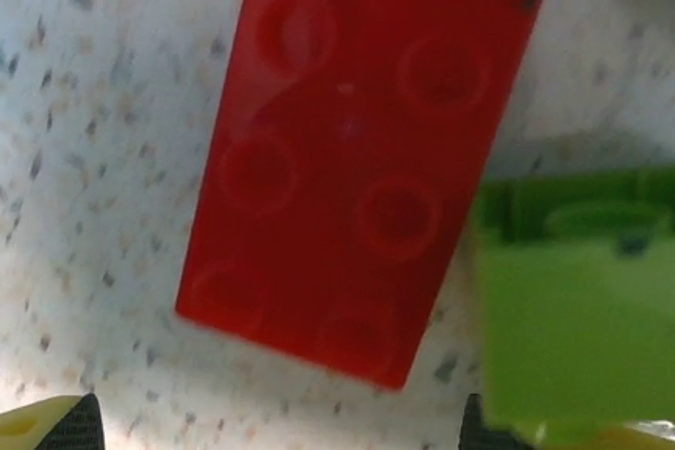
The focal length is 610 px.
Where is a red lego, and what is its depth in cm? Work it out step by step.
Position in the image: (385, 92)
Opposite edges: (236, 36), (498, 126)
Span in the image = √((498 - 236)² + (126 - 36)²) = 277 px
Physical span ≈ 3.1 cm
Depth = focal length × physical span / span in the image = 610 × 3.1 / 277 = 6.8 cm
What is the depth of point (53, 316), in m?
0.109
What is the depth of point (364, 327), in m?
0.073
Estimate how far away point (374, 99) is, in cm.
6.7
